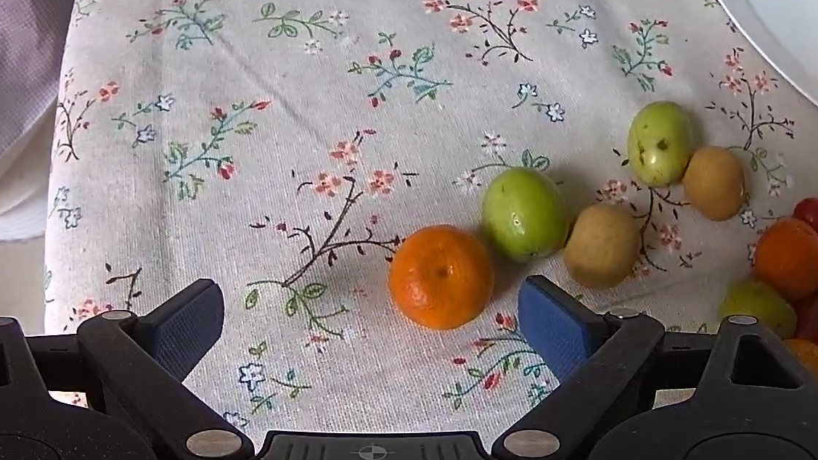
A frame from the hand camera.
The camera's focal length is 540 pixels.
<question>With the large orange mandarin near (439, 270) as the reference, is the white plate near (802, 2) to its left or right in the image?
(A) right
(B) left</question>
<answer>A</answer>
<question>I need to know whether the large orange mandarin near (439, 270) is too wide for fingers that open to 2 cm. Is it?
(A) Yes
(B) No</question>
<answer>A</answer>
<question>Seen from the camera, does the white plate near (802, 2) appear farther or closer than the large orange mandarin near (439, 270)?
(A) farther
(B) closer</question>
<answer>A</answer>
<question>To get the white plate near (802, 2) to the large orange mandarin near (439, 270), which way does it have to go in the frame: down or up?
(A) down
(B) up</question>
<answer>A</answer>
